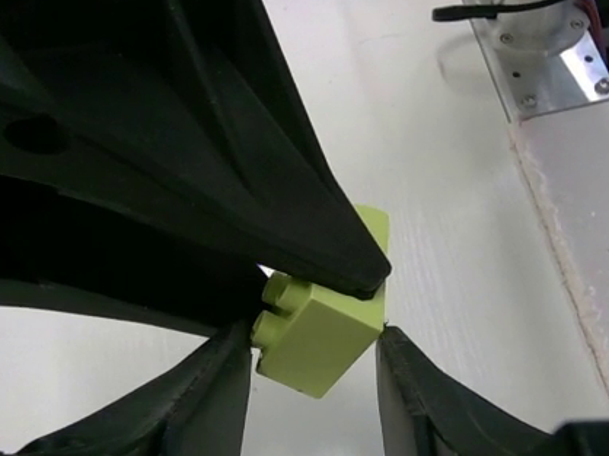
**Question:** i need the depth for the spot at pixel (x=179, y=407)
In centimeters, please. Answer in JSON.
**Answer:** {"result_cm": 9.1}

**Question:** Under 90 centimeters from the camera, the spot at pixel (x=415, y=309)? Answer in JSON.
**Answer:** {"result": true}

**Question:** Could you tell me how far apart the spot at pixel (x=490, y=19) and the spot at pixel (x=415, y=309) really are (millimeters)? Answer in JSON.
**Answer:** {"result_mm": 256}

